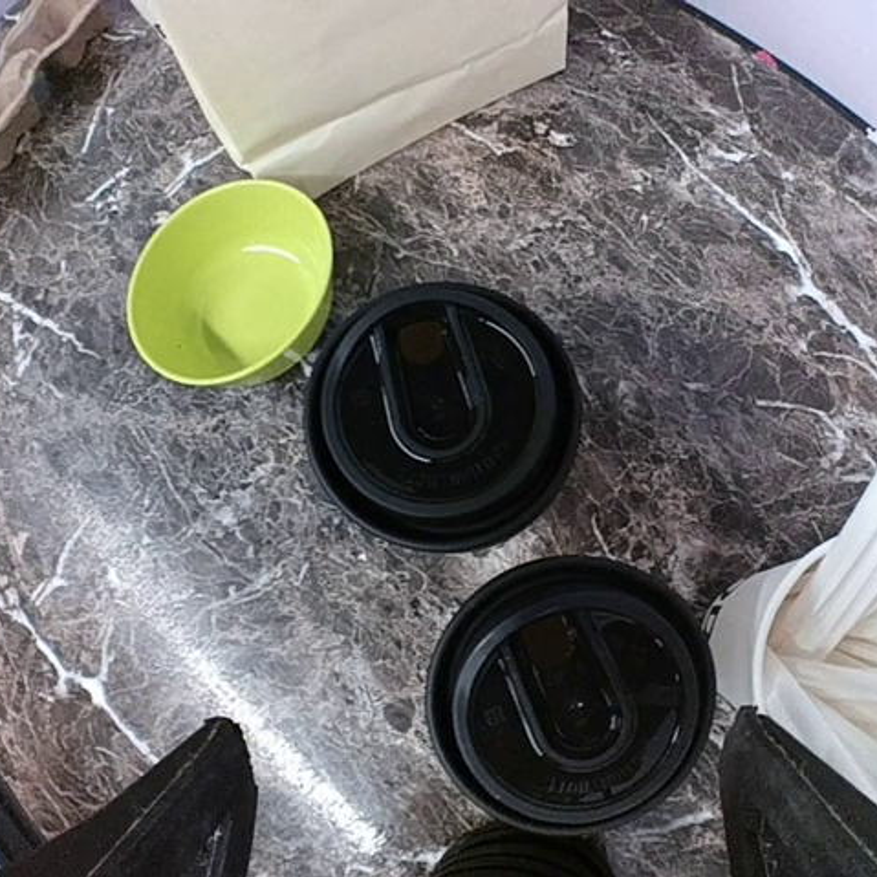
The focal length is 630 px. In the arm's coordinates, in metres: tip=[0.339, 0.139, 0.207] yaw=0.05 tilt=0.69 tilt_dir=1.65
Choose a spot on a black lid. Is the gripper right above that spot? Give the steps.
Black lid: at (443, 398)
Where the gripper would land: (496, 691)
Error right in the picture ≈ -0.015 m
Error up in the picture ≈ 0.085 m
Picture right, in the arm's axes = (cos(yaw), sin(yaw)) = (cos(0.05), sin(0.05)) = (0.999, 0.050)
Picture up, in the arm's axes = (-sin(yaw), cos(yaw)) = (-0.050, 0.999)
Move = error right × picture right + error up × picture up = -0.015 × (0.999, 0.050) + 0.085 × (-0.050, 0.999) = (-0.019, 0.084) m
Goal = tip + move = (0.339, 0.139) + (-0.019, 0.084) = (0.320, 0.223) m
Distance to move = √((-0.019)² + 0.084²) = 0.086 m
Lined up (within 0.02 m)? 0.086 ≥ 0.02, so no
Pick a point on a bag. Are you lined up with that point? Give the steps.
Bag: at (313, 90)
Where the gripper would land: (496, 691)
Error right in the picture ≈ -0.087 m
Error up in the picture ≈ 0.258 m
Picture right, in the arm's axes = (cos(yaw), sin(yaw)) = (cos(0.05), sin(0.05)) = (0.999, 0.050)
Picture up, in the arm's axes = (-sin(yaw), cos(yaw)) = (-0.050, 0.999)
Move = error right × picture right + error up × picture up = -0.087 × (0.999, 0.050) + 0.258 × (-0.050, 0.999) = (-0.100, 0.253) m
Goal = tip + move = (0.339, 0.139) + (-0.100, 0.253) = (0.239, 0.392) m
Distance to move = √((-0.100)² + 0.253²) = 0.272 m
Lined up (within 0.02 m)? 0.272 ≥ 0.02, so no
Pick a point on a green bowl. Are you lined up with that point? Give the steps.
Green bowl: at (233, 279)
Where the gripper would land: (496, 691)
Error right in the picture ≈ -0.147 m
Error up in the picture ≈ 0.194 m
Picture right, in the arm's axes = (cos(yaw), sin(yaw)) = (cos(0.05), sin(0.05)) = (0.999, 0.050)
Picture up, in the arm's axes = (-sin(yaw), cos(yaw)) = (-0.050, 0.999)
Move = error right × picture right + error up × picture up = -0.147 × (0.999, 0.050) + 0.194 × (-0.050, 0.999) = (-0.157, 0.186) m
Goal = tip + move = (0.339, 0.139) + (-0.157, 0.186) = (0.182, 0.325) m
Distance to move = √((-0.157)² + 0.186²) = 0.243 m
Lined up (within 0.02 m)? 0.243 ≥ 0.02, so no
